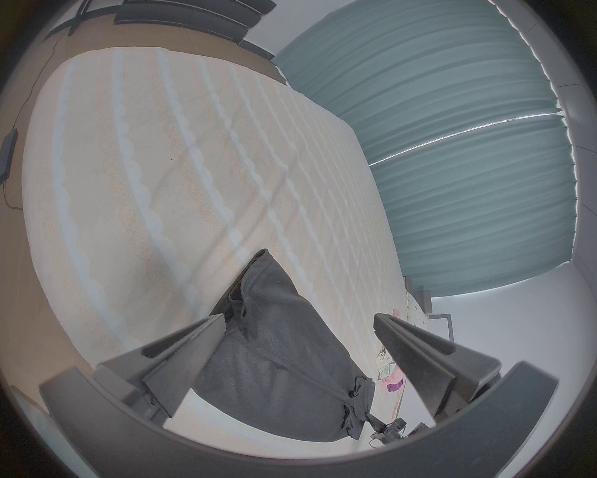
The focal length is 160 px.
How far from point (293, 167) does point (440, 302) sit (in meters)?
2.181

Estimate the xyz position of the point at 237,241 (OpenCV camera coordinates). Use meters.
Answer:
(-0.075, 0.002, 0.193)

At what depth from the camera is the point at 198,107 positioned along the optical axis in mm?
168

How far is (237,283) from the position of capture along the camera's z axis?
17.5 cm

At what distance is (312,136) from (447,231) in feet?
5.354

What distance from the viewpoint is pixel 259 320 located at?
0.576 ft

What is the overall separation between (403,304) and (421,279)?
77.5 cm

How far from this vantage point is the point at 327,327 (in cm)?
28.2

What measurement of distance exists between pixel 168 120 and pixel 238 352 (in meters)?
0.287

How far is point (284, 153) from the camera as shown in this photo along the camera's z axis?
30.3 centimetres

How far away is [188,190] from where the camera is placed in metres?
0.154

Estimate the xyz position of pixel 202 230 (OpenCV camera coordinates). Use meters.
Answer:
(-0.104, -0.009, 0.160)

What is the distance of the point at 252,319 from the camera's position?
0.169 metres

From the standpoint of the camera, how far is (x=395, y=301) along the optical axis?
2.796 ft

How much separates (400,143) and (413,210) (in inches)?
24.59

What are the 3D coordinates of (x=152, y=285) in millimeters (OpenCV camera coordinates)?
(-132, 42, 111)

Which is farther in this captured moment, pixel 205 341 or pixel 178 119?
pixel 178 119

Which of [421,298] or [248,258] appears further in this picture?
[421,298]

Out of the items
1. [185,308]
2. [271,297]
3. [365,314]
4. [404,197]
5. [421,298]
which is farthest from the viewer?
[421,298]

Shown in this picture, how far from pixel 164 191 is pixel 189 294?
0.355ft

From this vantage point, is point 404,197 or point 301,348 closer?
point 301,348

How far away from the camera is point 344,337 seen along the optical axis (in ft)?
1.106

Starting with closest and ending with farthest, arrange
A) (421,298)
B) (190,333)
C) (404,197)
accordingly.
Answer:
(190,333)
(404,197)
(421,298)
